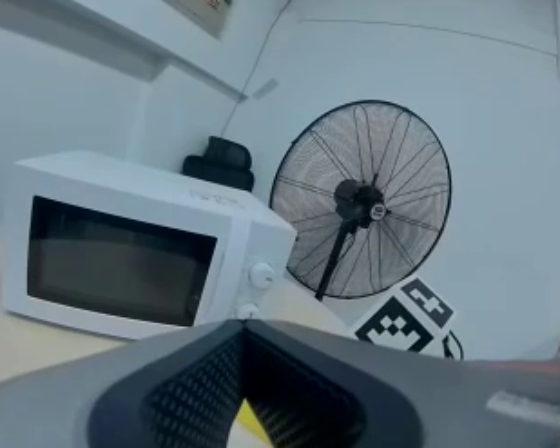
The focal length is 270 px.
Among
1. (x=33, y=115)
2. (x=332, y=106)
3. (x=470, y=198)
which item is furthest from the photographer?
(x=332, y=106)

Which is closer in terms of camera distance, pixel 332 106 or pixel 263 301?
pixel 263 301

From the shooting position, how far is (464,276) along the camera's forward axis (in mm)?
1333

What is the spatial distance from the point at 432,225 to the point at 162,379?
1088 mm

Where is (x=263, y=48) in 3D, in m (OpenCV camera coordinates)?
(-0.080, -1.189, 1.634)

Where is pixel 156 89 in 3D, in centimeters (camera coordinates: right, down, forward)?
(-60.7, -67.2, 117.6)

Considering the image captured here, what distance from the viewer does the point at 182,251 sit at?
15.10 inches

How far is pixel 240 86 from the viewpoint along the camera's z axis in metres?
1.598

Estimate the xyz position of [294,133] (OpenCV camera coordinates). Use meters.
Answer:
(0.099, -0.561, 1.651)

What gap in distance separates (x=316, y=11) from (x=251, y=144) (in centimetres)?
102.0

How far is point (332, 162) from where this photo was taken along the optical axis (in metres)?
1.053

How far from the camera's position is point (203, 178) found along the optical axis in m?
1.509

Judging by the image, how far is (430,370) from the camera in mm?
71

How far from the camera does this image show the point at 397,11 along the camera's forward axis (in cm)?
134.0

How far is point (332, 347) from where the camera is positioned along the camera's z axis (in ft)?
0.293

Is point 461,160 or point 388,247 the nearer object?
point 388,247

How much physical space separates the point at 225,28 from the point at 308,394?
5.668 ft

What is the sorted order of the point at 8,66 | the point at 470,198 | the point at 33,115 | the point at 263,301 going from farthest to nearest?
1. the point at 470,198
2. the point at 33,115
3. the point at 8,66
4. the point at 263,301

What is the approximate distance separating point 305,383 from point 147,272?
36.3 centimetres

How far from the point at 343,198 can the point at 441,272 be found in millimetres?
753

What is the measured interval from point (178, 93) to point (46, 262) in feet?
4.084

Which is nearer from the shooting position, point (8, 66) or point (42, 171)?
point (42, 171)

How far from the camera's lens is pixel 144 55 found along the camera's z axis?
1083mm
